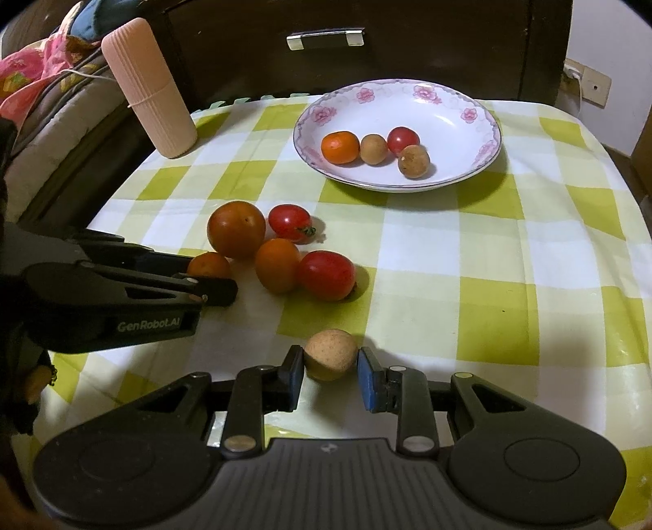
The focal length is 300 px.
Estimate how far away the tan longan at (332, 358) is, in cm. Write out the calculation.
True size ≈ 2.4 cm
Edge pixels: (329, 329), (335, 380)
Size in the image = √((335 - 329)² + (380 - 329)²) = 51 px
Distance from the camera = focal length · true size / size in the image = 300 · 2.4 / 51 = 14.1 cm
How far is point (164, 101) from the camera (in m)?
0.256
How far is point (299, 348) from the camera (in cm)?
13.2
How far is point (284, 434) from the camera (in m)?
0.157
